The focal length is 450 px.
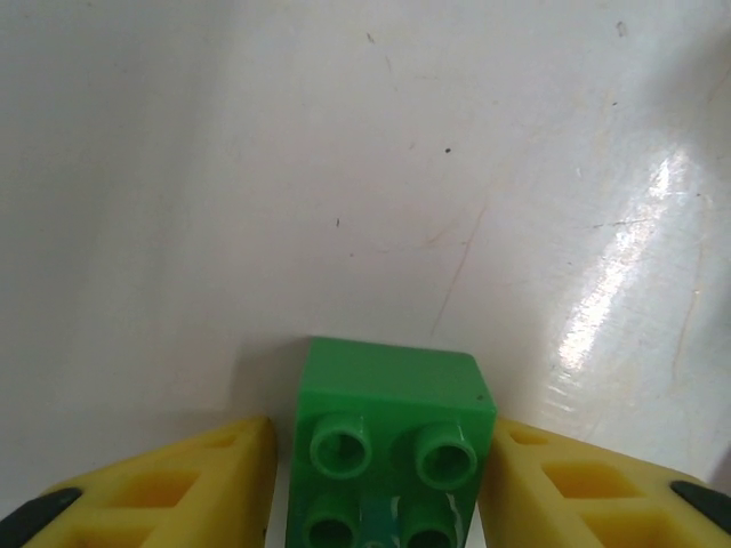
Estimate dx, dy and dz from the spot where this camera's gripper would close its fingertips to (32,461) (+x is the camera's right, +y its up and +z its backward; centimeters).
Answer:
(-7.3, -0.6, -0.2)

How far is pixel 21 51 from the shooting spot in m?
0.07

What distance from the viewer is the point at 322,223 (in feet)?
0.26

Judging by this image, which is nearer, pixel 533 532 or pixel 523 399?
pixel 533 532

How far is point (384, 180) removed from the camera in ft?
0.26

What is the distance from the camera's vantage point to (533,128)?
0.247 ft

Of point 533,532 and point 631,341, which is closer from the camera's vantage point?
point 533,532

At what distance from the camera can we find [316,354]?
3.16 inches

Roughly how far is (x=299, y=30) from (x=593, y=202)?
58mm

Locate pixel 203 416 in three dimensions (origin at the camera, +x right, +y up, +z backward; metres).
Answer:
(-0.033, -0.029, -0.092)

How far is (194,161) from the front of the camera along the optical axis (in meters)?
0.08

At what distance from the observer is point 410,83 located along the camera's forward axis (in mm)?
74

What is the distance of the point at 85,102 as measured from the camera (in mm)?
75

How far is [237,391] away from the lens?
9.0 cm

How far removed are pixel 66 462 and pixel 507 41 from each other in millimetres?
120

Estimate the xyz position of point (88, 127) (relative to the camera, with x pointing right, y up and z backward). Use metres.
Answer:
(-0.047, 0.025, -0.076)

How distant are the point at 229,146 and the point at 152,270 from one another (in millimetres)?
27

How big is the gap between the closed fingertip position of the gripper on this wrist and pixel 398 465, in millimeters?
21

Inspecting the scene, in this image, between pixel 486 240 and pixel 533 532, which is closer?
pixel 533 532

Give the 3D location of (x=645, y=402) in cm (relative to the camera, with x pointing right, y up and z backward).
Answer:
(5.7, -2.6, -9.1)

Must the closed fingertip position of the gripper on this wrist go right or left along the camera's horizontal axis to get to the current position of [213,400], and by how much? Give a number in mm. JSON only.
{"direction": "left", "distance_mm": 33}

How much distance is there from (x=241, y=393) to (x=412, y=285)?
41 millimetres

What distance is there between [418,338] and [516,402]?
2.5cm

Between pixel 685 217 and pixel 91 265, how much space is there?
0.11m
